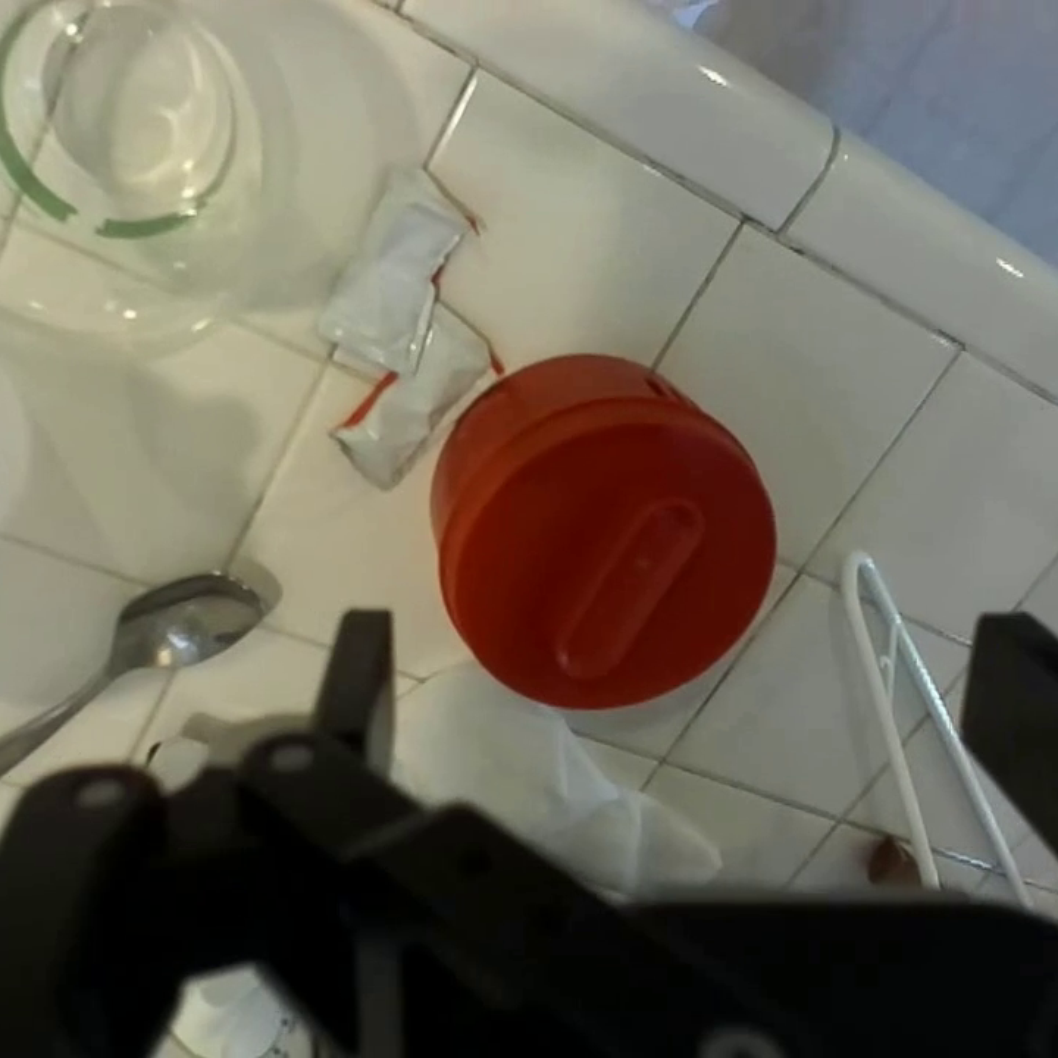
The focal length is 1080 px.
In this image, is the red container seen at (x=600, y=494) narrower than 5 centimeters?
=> no
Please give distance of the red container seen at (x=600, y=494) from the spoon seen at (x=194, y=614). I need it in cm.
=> ~15.8 centimeters
